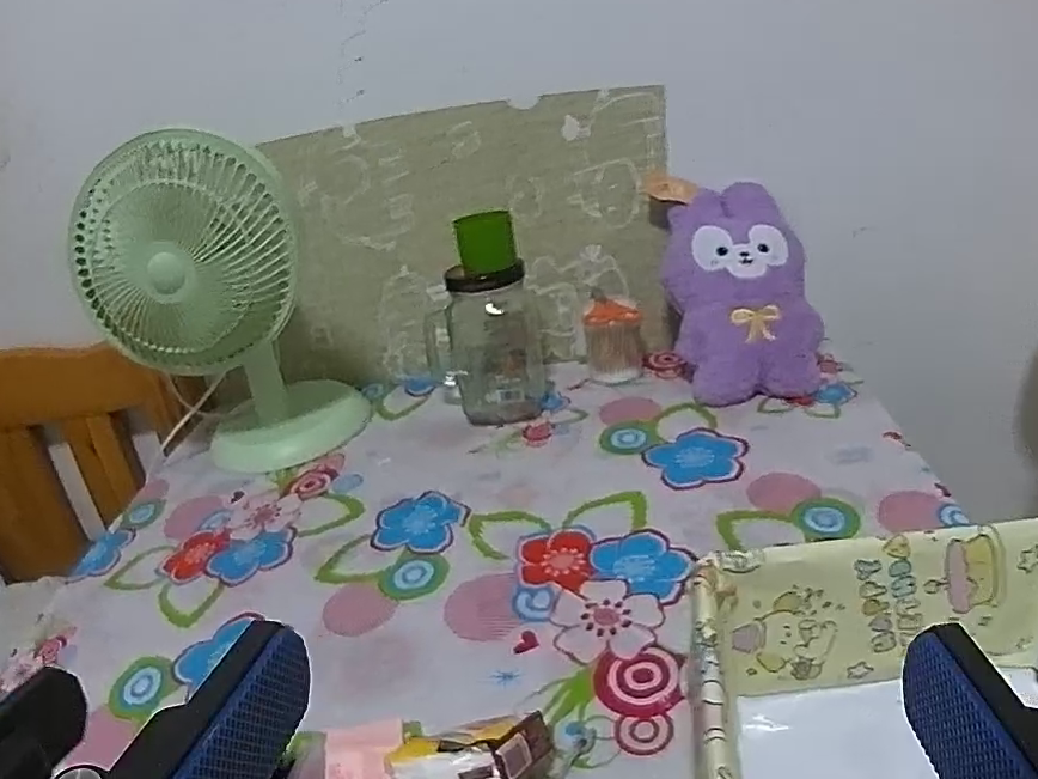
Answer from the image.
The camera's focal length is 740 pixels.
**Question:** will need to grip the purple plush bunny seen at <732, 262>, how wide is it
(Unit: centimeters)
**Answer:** ~12.2 cm

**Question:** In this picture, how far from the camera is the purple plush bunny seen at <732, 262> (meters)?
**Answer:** ~0.657 m

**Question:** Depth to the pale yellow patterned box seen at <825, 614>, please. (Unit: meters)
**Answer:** ~0.316 m

